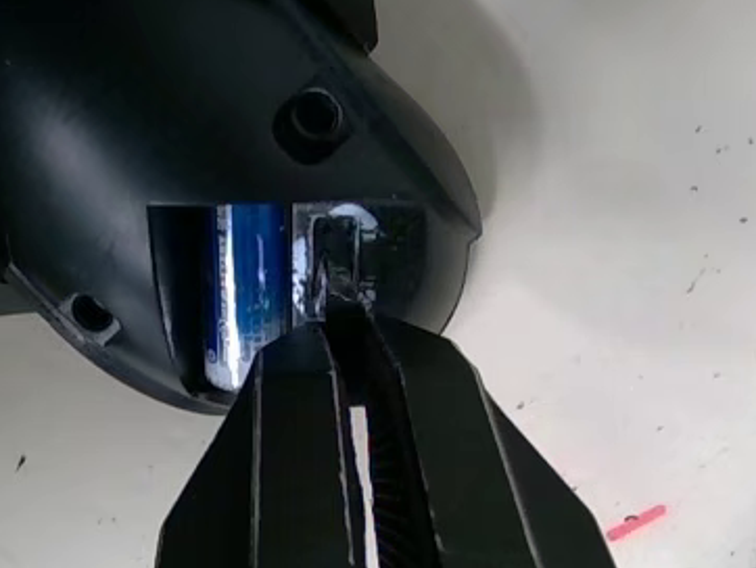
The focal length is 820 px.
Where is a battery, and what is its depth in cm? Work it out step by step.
Position in the image: (251, 264)
Edge pixels: (212, 296), (289, 300)
Span in the image = √((289 - 212)² + (300 - 296)²) = 77 px
Actual span ≈ 1.2 cm
Depth = focal length × actual span / span in the image = 820 × 1.2 / 77 = 12.8 cm
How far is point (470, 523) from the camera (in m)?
0.064
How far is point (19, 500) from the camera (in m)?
0.171
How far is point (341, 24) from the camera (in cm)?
11.3
